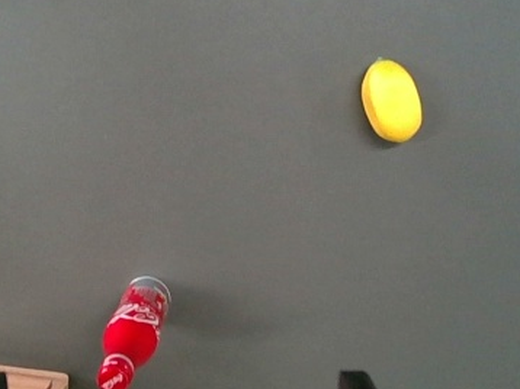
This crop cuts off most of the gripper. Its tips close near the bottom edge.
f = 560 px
Which side of the fingers is the bottle on, and how far over (meters)? Round it. Number only. Positive means right.
Answer:
-0.06
how far forward along the approach axis is the bottle relative to the finger tips
Give it in meters. Round it. Number only.
Answer:
0.35
